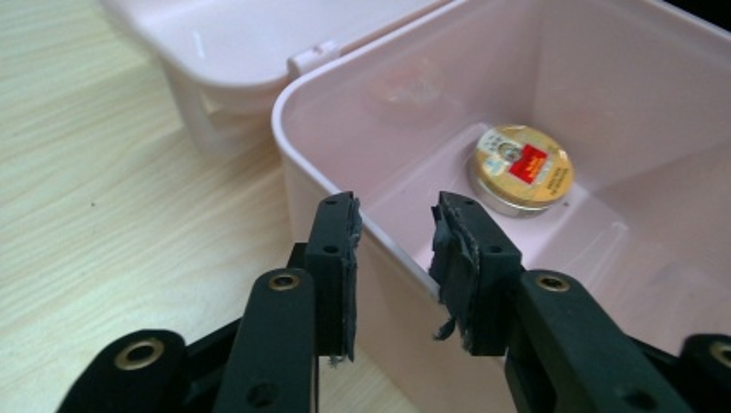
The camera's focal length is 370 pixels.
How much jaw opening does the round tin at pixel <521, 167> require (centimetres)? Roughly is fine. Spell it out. seven centimetres
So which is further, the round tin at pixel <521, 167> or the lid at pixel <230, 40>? the round tin
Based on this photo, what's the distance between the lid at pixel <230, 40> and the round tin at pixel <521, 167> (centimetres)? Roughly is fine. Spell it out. twenty centimetres
